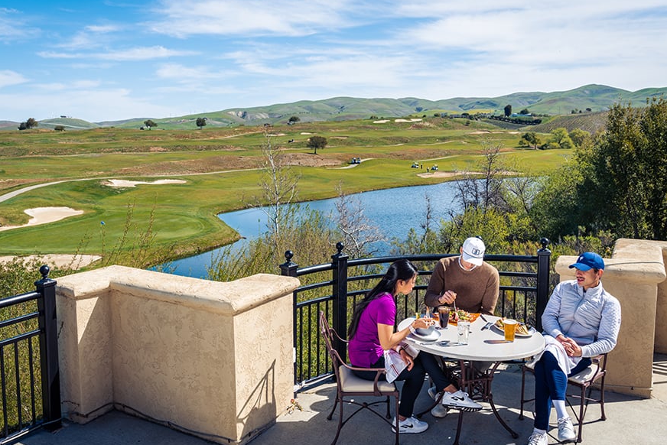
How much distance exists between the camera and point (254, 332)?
4.46 metres

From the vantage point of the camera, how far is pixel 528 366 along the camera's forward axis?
4.75 m

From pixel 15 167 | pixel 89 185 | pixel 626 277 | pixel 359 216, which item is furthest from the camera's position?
pixel 15 167

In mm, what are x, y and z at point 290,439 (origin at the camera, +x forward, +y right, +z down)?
(4638, -354, 1772)

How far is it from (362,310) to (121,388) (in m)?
2.27

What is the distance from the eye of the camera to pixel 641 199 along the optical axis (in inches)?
1095

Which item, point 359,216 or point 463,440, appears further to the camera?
point 359,216

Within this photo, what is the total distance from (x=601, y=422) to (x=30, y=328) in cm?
961

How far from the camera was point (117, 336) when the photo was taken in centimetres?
493

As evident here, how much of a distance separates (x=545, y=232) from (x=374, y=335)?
35359 mm

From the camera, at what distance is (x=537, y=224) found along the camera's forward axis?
1528 inches

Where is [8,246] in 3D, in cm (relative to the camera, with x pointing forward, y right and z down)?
(3350, -1935, 144)

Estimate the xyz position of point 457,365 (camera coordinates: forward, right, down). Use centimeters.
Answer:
(549, 118, 138)

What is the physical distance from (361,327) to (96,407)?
241 cm

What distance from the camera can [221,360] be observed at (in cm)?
432

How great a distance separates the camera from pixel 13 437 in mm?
4479

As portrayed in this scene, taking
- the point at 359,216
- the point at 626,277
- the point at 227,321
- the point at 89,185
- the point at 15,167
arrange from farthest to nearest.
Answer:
the point at 15,167 → the point at 89,185 → the point at 359,216 → the point at 626,277 → the point at 227,321

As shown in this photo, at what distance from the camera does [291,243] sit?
68.0 feet

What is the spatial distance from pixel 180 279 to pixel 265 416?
53.2 inches

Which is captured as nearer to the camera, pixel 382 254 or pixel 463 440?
pixel 463 440

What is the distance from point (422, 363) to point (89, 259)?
29.5 meters

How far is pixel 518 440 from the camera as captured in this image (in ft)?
15.3

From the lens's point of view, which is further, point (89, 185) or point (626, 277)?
point (89, 185)
